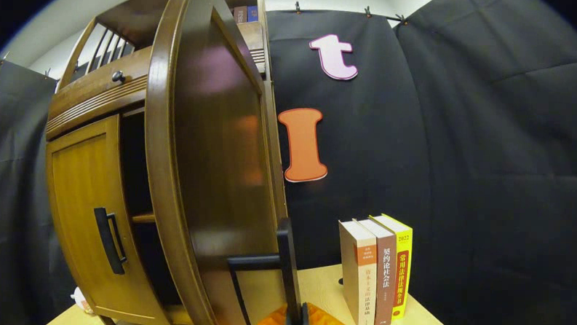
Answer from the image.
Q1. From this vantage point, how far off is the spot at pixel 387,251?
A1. ~0.395 metres.

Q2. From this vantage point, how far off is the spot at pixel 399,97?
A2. ~0.985 metres.

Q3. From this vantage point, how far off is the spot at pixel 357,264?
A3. ~0.414 metres.

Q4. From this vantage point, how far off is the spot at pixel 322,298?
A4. ~0.608 metres.

